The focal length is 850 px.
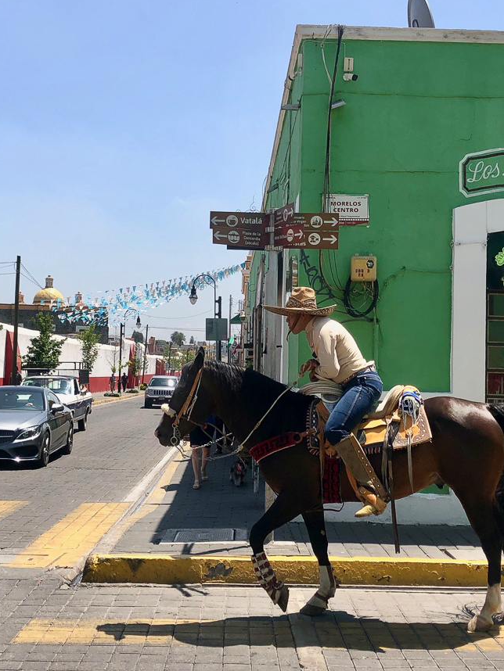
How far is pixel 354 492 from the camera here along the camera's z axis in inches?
244

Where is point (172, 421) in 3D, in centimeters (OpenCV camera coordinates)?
(-61, 66, 648)

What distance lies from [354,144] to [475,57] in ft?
5.84

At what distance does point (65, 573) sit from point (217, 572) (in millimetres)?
1318

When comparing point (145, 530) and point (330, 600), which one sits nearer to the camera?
point (330, 600)

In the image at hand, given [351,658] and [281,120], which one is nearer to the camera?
[351,658]

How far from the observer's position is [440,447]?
6.19 metres

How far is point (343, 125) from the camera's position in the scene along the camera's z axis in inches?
393

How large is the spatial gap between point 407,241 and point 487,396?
205 cm

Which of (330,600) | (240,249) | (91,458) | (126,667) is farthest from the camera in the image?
(91,458)

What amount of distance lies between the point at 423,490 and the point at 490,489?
3.38 m

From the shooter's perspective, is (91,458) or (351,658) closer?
(351,658)

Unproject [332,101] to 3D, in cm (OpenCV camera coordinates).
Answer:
(94, -275, 990)

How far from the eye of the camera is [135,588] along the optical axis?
7.03m

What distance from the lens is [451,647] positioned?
18.4 feet

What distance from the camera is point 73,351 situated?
58.4 m

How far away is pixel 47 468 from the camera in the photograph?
1548cm

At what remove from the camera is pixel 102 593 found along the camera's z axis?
6841mm

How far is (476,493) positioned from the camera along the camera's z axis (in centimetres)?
618

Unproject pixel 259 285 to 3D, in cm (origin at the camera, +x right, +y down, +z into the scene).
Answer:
(19, -124, 2112)

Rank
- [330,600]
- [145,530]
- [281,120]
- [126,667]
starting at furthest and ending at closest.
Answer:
[281,120] > [145,530] > [330,600] > [126,667]

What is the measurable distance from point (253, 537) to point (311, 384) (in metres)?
1.20

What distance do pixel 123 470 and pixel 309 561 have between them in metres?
8.78
